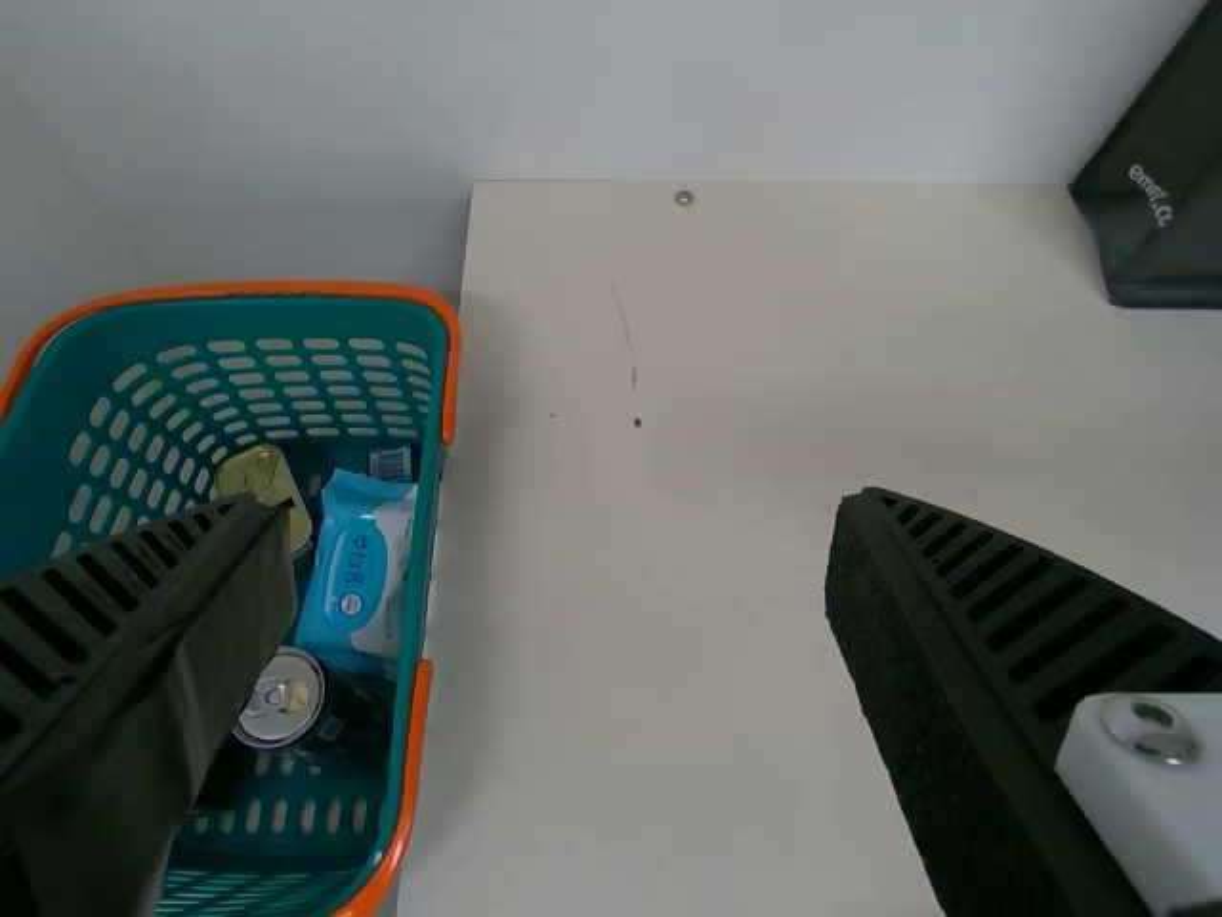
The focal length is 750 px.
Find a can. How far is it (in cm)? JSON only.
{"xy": [308, 715], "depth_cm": 40.0}
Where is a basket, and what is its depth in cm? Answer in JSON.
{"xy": [142, 386], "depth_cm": 52.2}
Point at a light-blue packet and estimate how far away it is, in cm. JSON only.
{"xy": [350, 621], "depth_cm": 52.5}
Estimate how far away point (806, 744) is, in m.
0.410
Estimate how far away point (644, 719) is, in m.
0.416
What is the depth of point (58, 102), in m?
0.527
